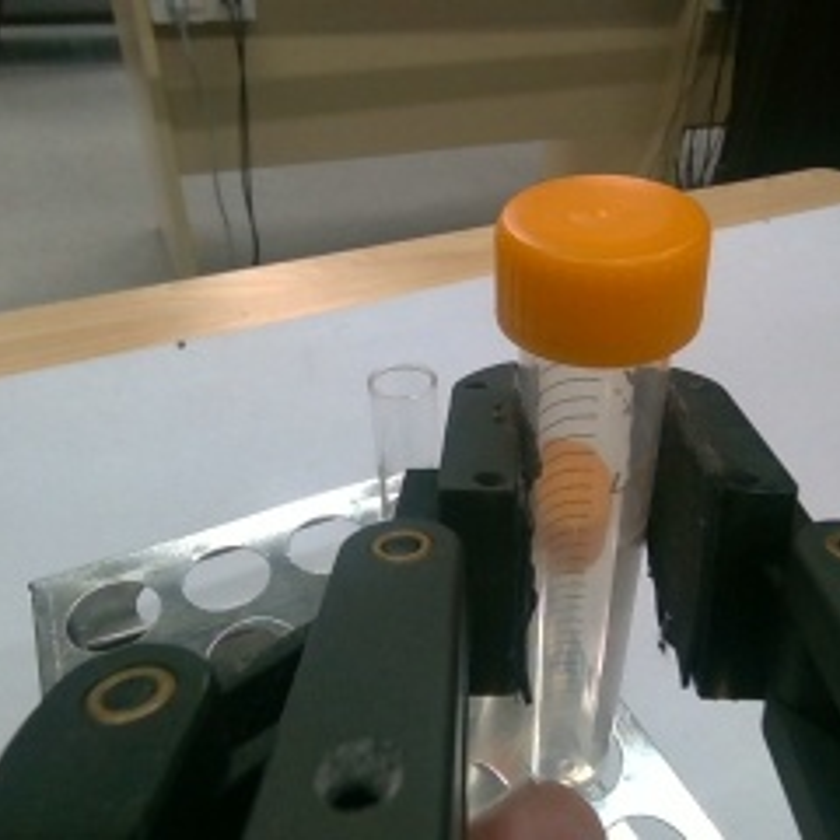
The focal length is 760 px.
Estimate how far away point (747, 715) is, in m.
0.231
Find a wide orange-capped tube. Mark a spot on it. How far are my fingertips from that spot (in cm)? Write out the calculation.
Where the fingertips would meet: pixel (571, 433), depth ≈ 11.2 cm
Wide orange-capped tube: pixel (600, 236), depth ≈ 7.5 cm
Forward = object depth - fingertip depth = 7.5 - 11.2 = -3.7 cm
Right of the fingertips ≈ 0.0 cm
Down from the fingertips ≈ -2.0 cm
Distance = √(forward² + right² + down²) = √((-3.7)² + 0.0² + (-2.0)²) = 4.2 cm
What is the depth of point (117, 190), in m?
2.227
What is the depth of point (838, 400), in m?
0.371
